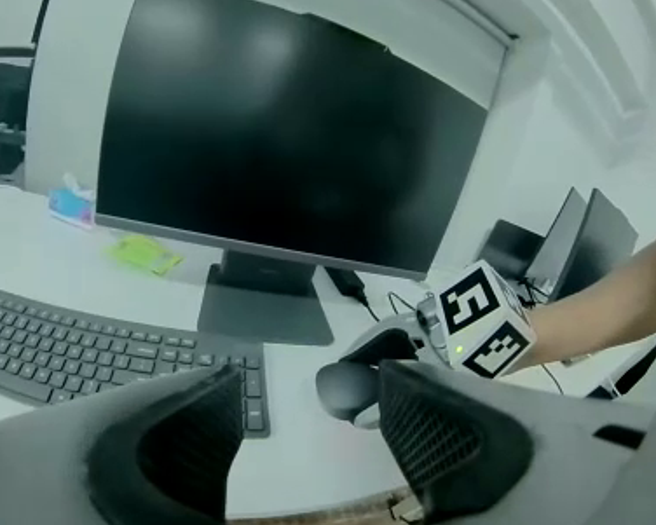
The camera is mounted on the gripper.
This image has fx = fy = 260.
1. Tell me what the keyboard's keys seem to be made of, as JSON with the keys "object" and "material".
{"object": "keyboard keys", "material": "plastic"}
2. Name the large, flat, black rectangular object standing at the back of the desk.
A computer monitor
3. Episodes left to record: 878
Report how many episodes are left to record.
There are 878 episodes left to record.
4. Camera-to-pixel (339,238) range (centimeters)?
39.2 cm
5. Give the depth of the mouse seen at (348,391) relative to the camera. I need it in centimeters.
26.3 cm
6. Give the 3D distance separating the mouse seen at (348,391) and pixel (529,133). I need it in centimeters.
113.6 cm
7. Distance of pixel (529,133) from the lens (centimeters)?
81.7 cm
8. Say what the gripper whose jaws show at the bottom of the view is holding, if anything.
Nothing, it looks empty
